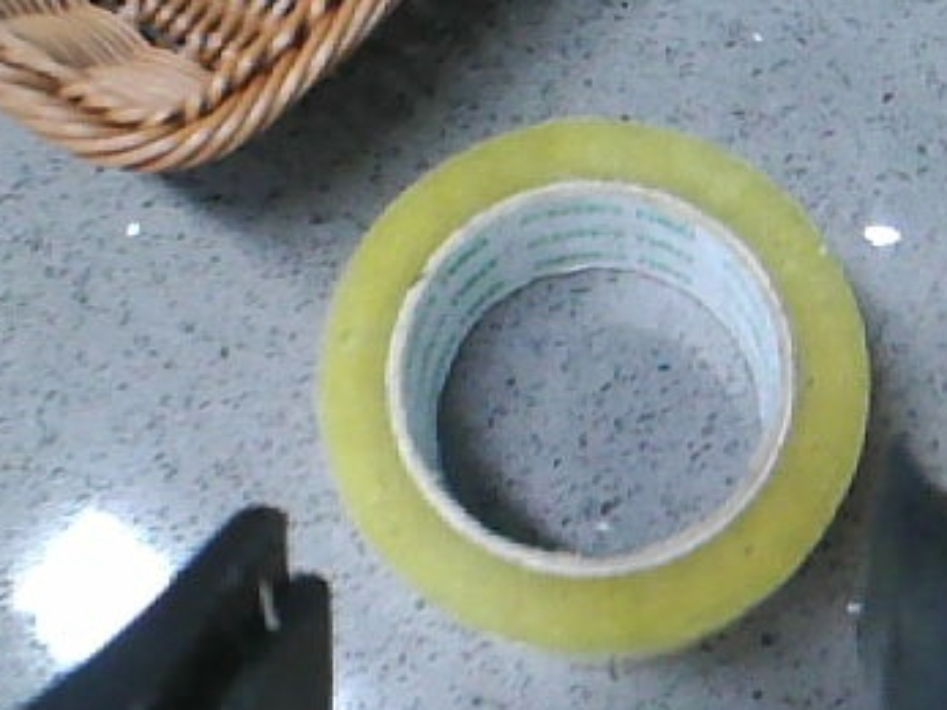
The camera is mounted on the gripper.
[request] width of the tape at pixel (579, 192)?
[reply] Around 0.108 meters across.
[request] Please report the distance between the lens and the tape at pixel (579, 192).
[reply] Roughly 0.284 meters.
